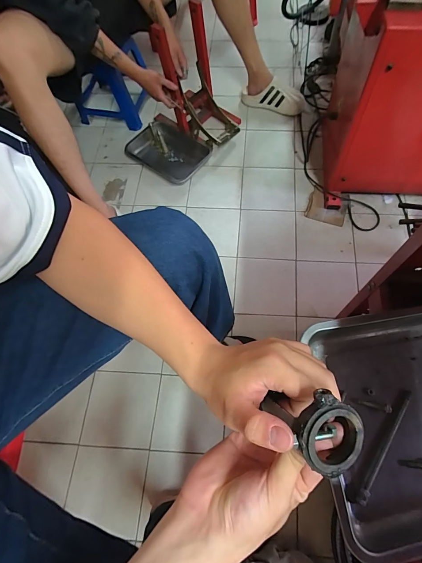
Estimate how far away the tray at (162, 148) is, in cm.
113.9
